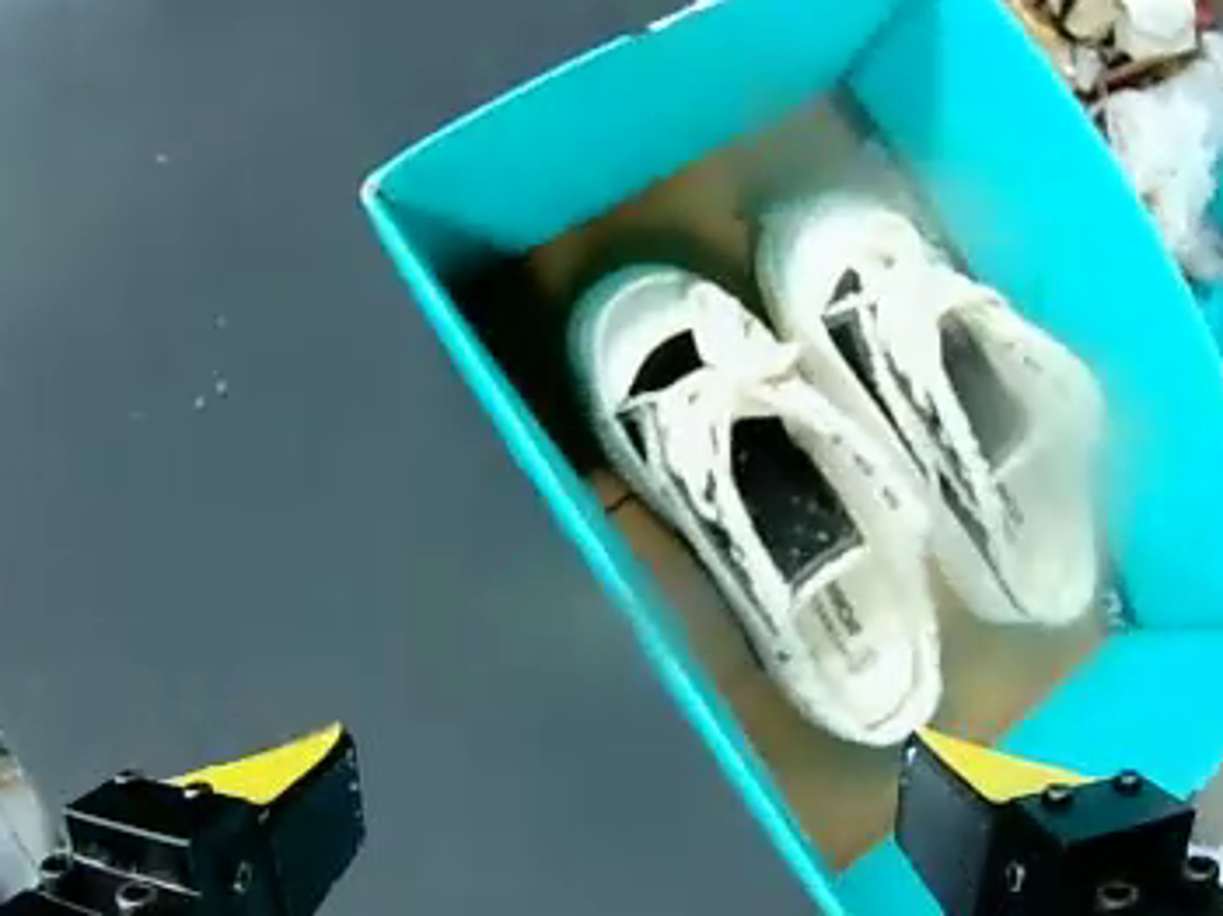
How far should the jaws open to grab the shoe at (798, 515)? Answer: 8.7 centimetres
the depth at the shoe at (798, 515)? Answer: 31.2 centimetres
